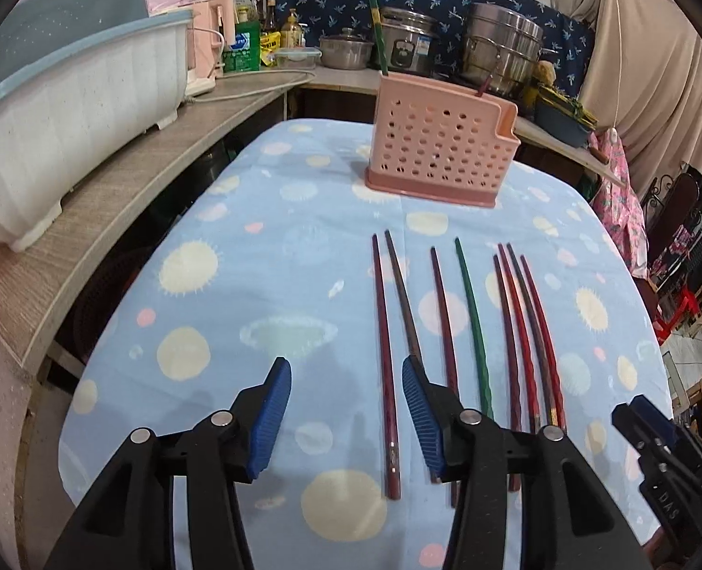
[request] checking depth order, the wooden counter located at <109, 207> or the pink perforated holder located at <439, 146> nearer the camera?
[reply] The wooden counter is closest.
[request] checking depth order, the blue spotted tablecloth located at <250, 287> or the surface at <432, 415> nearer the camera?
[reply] The surface at <432, 415> is closest.
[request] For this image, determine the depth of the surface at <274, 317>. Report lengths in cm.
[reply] It's roughly 22.6 centimetres from the lens.
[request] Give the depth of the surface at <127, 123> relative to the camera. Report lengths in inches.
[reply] 9.4 inches.
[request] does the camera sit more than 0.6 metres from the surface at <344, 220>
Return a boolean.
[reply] false
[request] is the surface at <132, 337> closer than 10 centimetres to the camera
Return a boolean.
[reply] false
